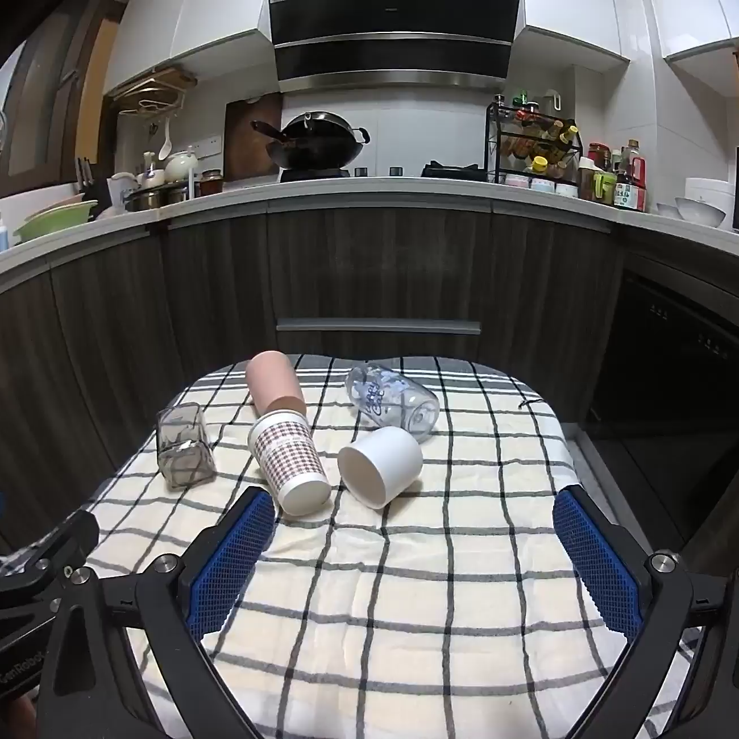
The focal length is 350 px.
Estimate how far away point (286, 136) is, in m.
0.778
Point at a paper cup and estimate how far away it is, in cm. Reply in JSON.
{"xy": [280, 442], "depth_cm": 32.1}
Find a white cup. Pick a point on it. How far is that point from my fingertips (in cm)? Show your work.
Where the fingertips would meet: pixel (416, 487), depth ≈ 12.9 cm
White cup: pixel (378, 465), depth ≈ 30.3 cm
Forward = object depth − fingertip depth = 30.3 − 12.9 = 17.4 cm
Right of the fingertips ≈ -3.2 cm
Down from the fingertips ≈ 3.0 cm
Distance = √(forward² + right² + down²) = √(17.4² + (-3.2)² + 3.0²) = 17.9 cm
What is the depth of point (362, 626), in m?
0.221
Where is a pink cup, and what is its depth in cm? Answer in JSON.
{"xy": [270, 376], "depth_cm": 43.2}
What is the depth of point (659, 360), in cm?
70.4
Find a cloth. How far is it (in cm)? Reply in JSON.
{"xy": [441, 611], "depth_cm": 23.6}
